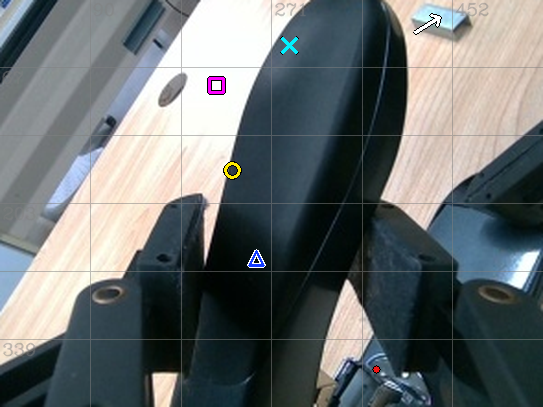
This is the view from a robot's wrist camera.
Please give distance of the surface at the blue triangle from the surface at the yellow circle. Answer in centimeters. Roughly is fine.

approximately 2 centimeters

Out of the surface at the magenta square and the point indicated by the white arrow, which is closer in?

the point indicated by the white arrow

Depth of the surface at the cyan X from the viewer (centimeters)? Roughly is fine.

approximately 8 centimeters

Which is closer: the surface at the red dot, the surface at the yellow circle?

the surface at the yellow circle

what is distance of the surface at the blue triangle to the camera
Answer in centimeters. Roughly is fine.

approximately 8 centimeters

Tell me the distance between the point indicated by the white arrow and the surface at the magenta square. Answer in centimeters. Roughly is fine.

approximately 22 centimeters

